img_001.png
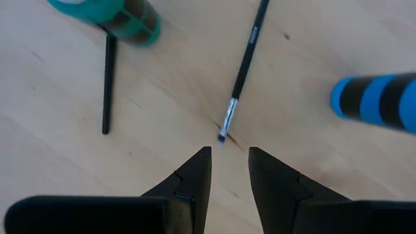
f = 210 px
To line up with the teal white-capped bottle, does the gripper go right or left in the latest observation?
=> Left.
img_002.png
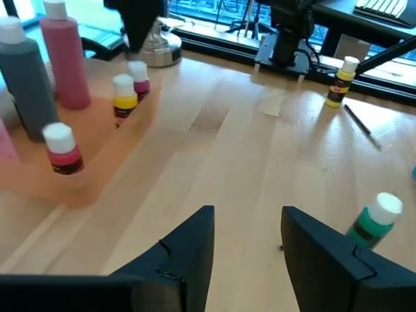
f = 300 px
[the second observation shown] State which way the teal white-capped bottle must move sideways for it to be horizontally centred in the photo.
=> Left.
